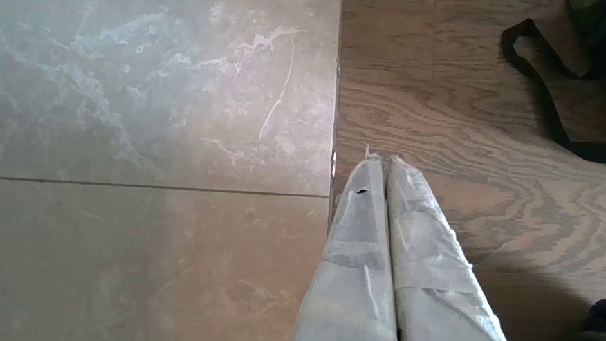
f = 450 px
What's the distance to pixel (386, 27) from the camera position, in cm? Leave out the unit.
62.1

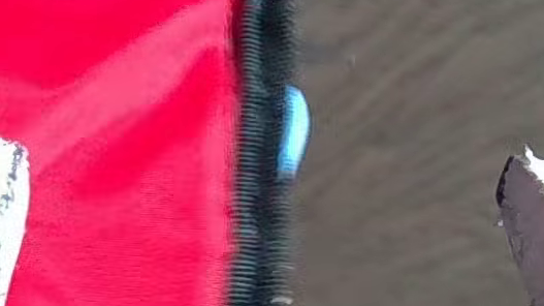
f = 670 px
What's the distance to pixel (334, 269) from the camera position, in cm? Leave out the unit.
29.8

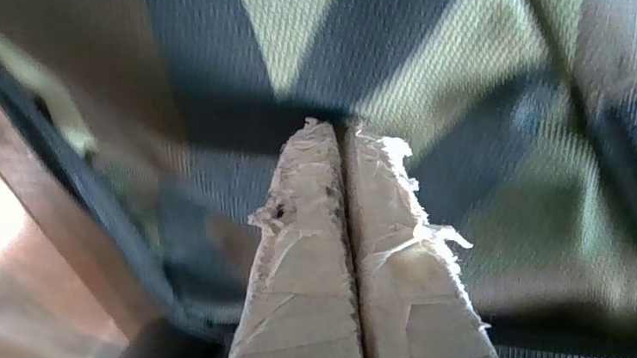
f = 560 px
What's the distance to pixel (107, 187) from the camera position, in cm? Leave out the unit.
20.1

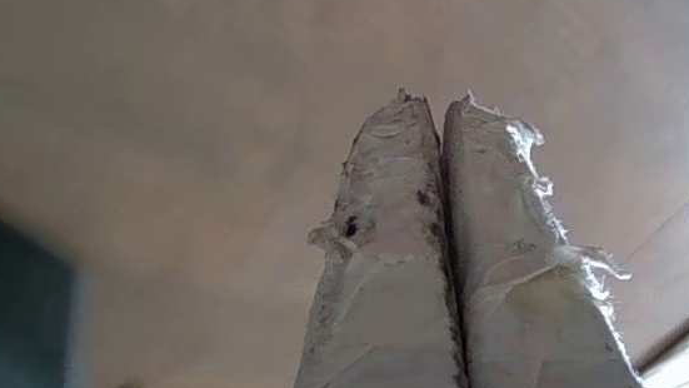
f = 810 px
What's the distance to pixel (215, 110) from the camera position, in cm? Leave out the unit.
54.0

